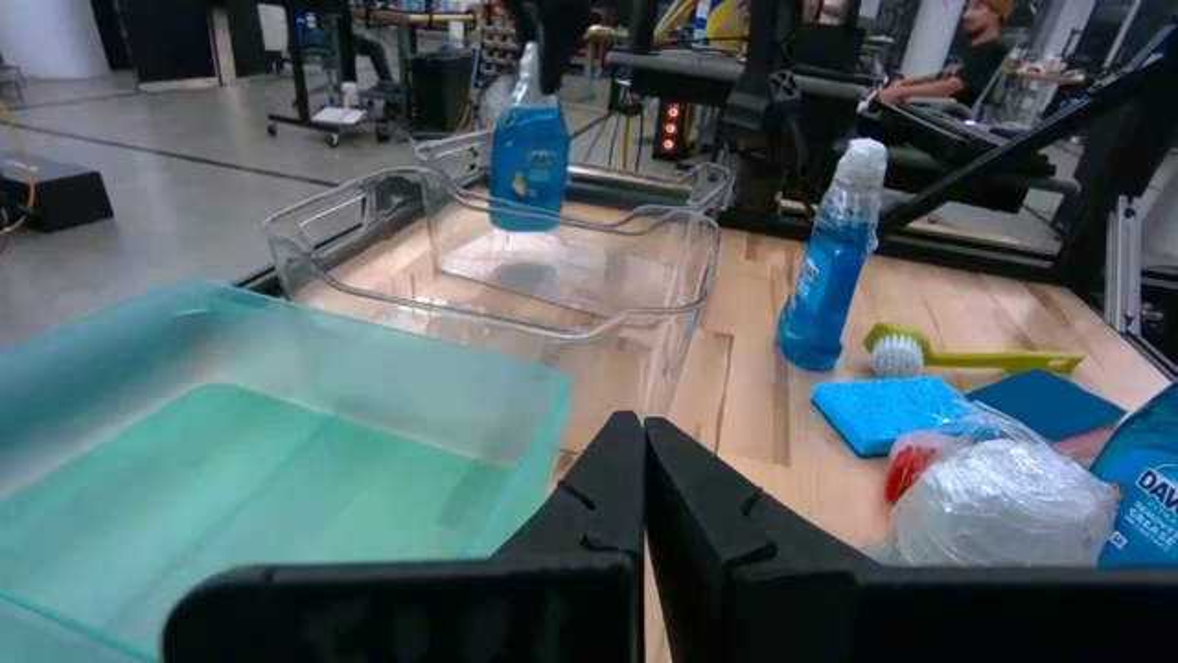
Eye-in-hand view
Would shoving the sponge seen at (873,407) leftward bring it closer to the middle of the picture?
yes
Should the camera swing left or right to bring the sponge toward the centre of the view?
right
